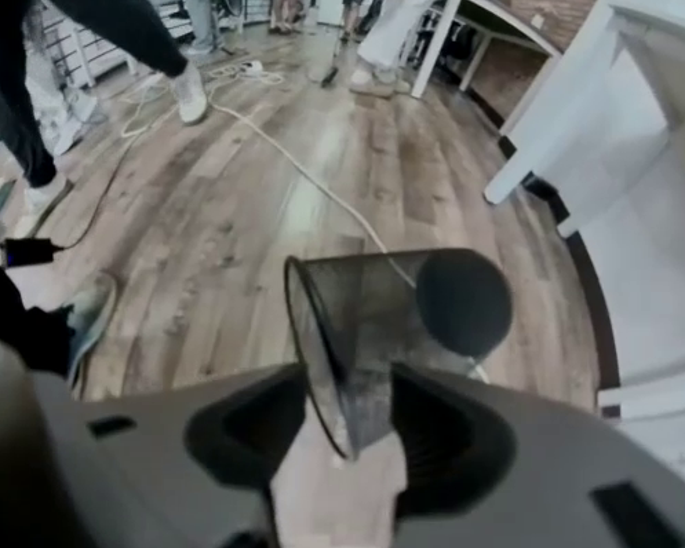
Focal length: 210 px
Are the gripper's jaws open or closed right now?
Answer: The gripper is open, with a gap between its jaws.
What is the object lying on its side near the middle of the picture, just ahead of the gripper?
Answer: a mesh wastebasket
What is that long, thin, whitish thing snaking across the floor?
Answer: It looks like a cable or cord.
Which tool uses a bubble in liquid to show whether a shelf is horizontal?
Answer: a spirit level
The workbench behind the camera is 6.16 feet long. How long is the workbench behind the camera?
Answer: 6.16 feet
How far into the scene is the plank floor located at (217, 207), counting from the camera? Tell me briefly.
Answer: Approximately 41.5 centimetres.
